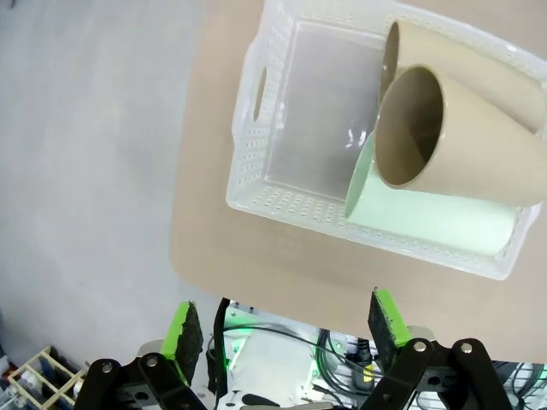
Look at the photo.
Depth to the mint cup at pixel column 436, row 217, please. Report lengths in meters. 0.243
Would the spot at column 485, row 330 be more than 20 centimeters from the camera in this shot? Yes.
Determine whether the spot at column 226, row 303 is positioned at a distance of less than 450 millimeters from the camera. No.
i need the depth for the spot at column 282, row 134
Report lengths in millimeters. 334
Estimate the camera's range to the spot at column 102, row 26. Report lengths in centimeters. 124.8
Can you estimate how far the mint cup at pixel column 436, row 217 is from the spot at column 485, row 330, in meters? 0.230
